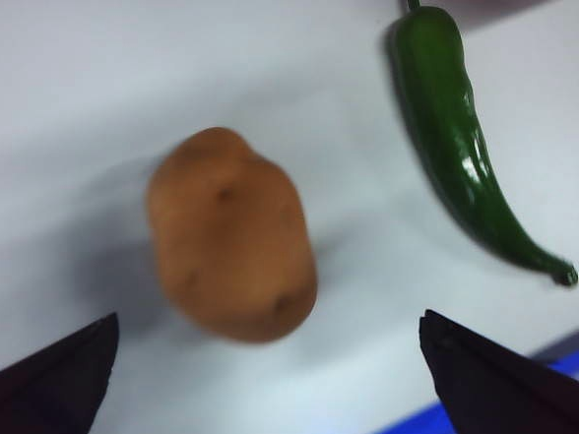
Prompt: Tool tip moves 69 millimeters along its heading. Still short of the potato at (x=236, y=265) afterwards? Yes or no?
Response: no

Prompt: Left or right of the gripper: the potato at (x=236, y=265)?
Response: left

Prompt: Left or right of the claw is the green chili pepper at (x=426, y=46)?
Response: right

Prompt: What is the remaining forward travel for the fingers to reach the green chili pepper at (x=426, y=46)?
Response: 13.4 centimeters

